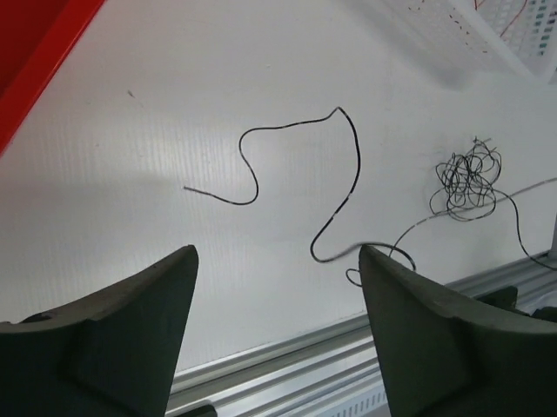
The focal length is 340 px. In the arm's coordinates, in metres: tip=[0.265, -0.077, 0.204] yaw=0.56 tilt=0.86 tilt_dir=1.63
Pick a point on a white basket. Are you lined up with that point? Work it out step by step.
White basket: pixel (463, 34)
Where the gripper would land if lowered vertically: (178, 204)
Offset right in the image ~ 0.283 m
Offset up in the image ~ 0.171 m
Image right, in the arm's axes = (cos(yaw), sin(yaw)) = (cos(0.56), sin(0.56)) = (0.847, 0.531)
Image up, in the arm's axes = (-sin(yaw), cos(yaw)) = (-0.531, 0.847)
Move = offset right * image right + offset up * image up = 0.283 * (0.847, 0.531) + 0.171 * (-0.531, 0.847) = (0.149, 0.295) m
Target = tip + move = (0.265, -0.077) + (0.149, 0.295) = (0.414, 0.218) m
Length of the move = sqrt(0.149**2 + 0.295**2) = 0.330 m
Lined up (within 0.02 m)? 0.330 >= 0.02, so no
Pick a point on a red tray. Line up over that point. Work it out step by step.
Red tray: pixel (28, 38)
Where the gripper would land if lowered vertically: (178, 204)
Offset right in the image ~ -0.101 m
Offset up in the image ~ 0.127 m
Image right, in the arm's axes = (cos(yaw), sin(yaw)) = (cos(0.56), sin(0.56)) = (0.847, 0.531)
Image up, in the arm's axes = (-sin(yaw), cos(yaw)) = (-0.531, 0.847)
Move = offset right * image right + offset up * image up = -0.101 * (0.847, 0.531) + 0.127 * (-0.531, 0.847) = (-0.153, 0.054) m
Target = tip + move = (0.265, -0.077) + (-0.153, 0.054) = (0.112, -0.023) m
Length of the move = sqrt((-0.153)**2 + 0.054**2) = 0.162 m
Lined up before the move (within 0.02 m)? 0.162 >= 0.02, so no
